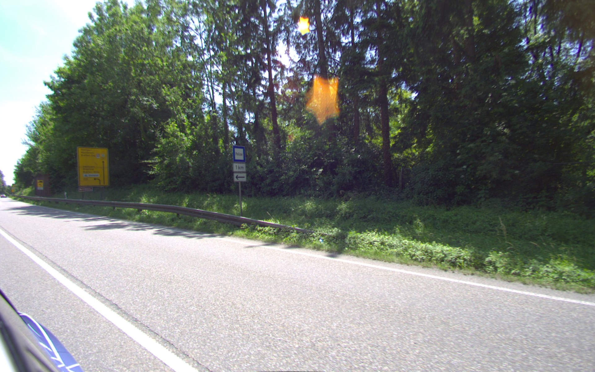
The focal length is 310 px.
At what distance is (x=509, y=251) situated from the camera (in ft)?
20.8

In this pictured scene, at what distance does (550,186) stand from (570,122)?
220cm

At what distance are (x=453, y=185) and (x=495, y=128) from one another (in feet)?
8.74

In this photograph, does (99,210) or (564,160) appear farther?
(99,210)

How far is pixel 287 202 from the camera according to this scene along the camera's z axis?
13.3 m

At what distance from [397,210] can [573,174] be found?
5.02 metres

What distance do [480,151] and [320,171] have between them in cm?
708

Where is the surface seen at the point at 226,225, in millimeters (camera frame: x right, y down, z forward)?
(-2289, 1366, 10672)

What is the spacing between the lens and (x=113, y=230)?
11677 mm

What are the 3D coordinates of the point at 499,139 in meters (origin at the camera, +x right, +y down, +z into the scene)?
(6.37, -1.38, 9.52)

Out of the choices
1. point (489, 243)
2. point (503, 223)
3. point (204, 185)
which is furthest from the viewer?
point (204, 185)

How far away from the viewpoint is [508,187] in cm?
968

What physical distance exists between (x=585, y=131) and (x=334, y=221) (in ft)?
26.1

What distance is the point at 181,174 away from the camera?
20.5 m

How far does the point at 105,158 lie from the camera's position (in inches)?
1067

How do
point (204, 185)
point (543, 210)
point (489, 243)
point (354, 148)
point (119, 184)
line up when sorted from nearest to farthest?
1. point (489, 243)
2. point (543, 210)
3. point (354, 148)
4. point (204, 185)
5. point (119, 184)

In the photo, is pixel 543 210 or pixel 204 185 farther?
pixel 204 185

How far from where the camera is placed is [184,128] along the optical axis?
2437 cm

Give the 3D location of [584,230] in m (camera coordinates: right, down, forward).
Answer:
(6.59, 1.01, 7.00)

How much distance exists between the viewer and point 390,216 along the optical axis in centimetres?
983

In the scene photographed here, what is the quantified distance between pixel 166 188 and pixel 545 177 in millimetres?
20236

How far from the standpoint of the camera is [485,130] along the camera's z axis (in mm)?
9755

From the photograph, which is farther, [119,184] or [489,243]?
[119,184]
